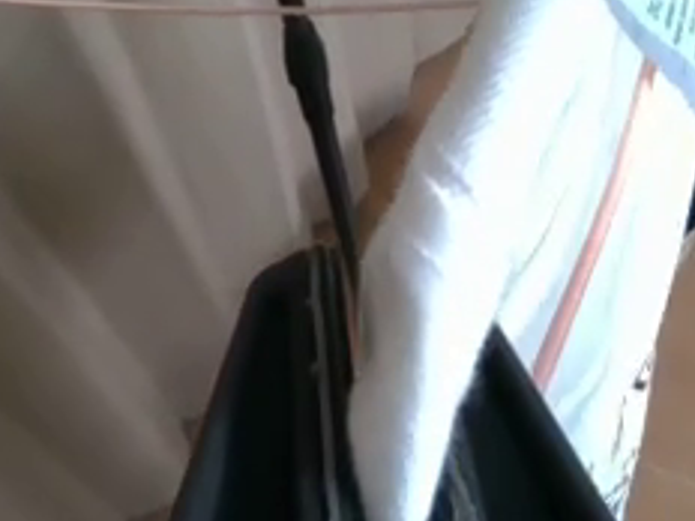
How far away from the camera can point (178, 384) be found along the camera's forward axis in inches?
55.35

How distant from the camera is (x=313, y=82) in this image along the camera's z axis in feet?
2.560

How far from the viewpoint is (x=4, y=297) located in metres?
0.946

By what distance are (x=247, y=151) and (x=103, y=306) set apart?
0.915 ft

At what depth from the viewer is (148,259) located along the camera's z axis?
3.865ft

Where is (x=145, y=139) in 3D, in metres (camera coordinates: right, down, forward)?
(-0.225, -0.133, 1.075)

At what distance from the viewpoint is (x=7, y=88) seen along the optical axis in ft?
2.959

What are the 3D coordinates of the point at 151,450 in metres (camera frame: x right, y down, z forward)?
(-0.267, 0.258, 1.293)

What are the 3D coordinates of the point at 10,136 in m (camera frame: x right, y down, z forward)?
(-0.331, -0.121, 0.944)

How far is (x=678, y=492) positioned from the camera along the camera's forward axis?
4.453 feet

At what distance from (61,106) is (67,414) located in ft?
1.274

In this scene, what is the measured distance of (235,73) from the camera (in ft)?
3.865

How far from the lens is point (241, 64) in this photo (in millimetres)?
1176

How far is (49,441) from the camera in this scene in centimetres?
116.9

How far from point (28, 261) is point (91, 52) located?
8.93 inches
